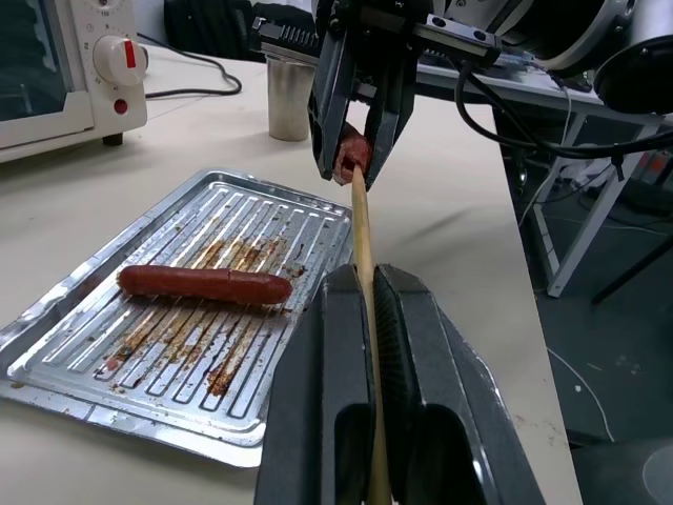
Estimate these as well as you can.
Suppose someone insists the sausage is not farther from the camera than the grey metal cup. Are they wrong or right?
Answer: right
Is the sign of range_to(the sausage) minus range_to(the grey metal cup) positive or negative?
Answer: negative
